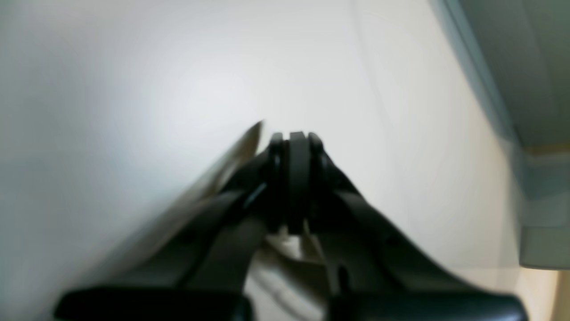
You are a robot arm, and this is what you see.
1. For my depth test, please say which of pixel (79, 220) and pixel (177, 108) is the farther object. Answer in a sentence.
Depth comparison of pixel (79, 220) and pixel (177, 108): the farther is pixel (177, 108).
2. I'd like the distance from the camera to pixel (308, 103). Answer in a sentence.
Pixel (308, 103) is at a depth of 24.0 centimeters.
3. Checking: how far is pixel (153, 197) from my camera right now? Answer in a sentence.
The camera sees pixel (153, 197) at a depth of 15.8 centimeters.
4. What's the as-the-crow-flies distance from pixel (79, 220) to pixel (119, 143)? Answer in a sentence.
Pixel (79, 220) and pixel (119, 143) are 4.9 centimeters apart.
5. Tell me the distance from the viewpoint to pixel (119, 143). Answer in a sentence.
Measured from the camera, pixel (119, 143) is 15.2 centimeters away.
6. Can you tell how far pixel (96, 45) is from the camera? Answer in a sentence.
Pixel (96, 45) lies at roughly 15.2 centimeters from the camera.
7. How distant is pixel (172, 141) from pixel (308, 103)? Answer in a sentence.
Pixel (308, 103) and pixel (172, 141) are 13.0 centimeters apart.
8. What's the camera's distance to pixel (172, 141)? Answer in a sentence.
The z-distance from the camera to pixel (172, 141) is 16.9 centimeters.
